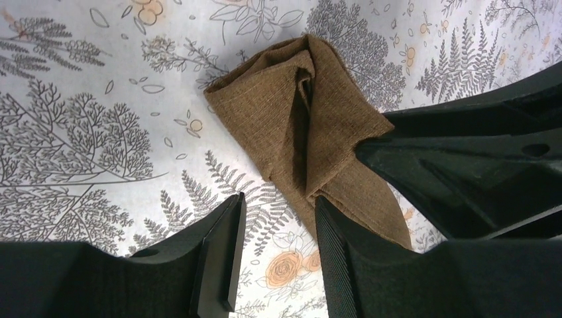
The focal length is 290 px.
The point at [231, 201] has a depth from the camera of 5.1 inches.
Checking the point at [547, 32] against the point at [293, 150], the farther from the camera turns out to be the point at [547, 32].
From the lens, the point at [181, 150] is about 6.9 inches away.
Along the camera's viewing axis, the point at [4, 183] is 5.3 inches out.
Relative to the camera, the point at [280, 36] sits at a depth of 7.3 inches.
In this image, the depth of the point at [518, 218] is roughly 5.3 inches.
